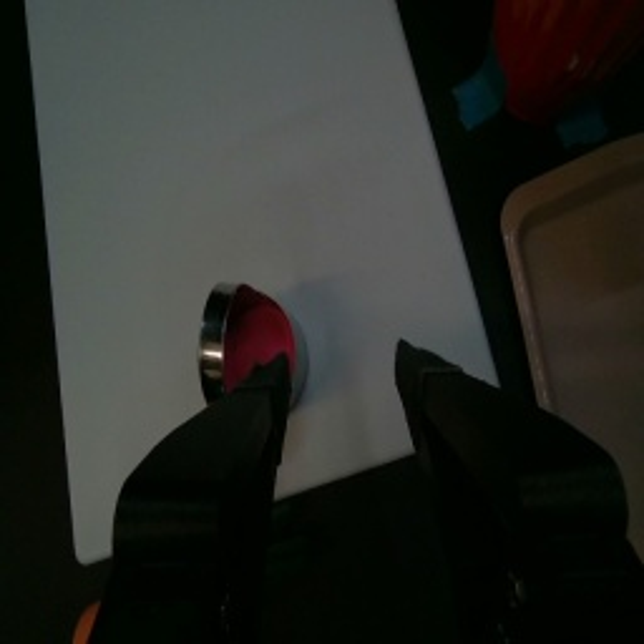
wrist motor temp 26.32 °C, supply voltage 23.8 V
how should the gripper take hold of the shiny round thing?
Close gently on its sides so it doesn't roll or slip.
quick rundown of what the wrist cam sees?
Dim view of a pale board on a dark surface, with a shiny round metal item with a pinkish-red inside resting on it. Two black gripper fingers reach in from the bottom. A tan tray edge and a red object with blue pieces near it are on the right.
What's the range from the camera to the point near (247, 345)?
Looking through the camera, the point near (247, 345) is about 21 cm away.
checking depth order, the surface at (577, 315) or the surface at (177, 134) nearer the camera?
When the surface at (577, 315) and the surface at (177, 134) are compared by distance to the camera, the closer is the surface at (577, 315).
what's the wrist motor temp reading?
The wrist motor temp is 26.32 °C.
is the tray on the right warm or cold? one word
Unknown
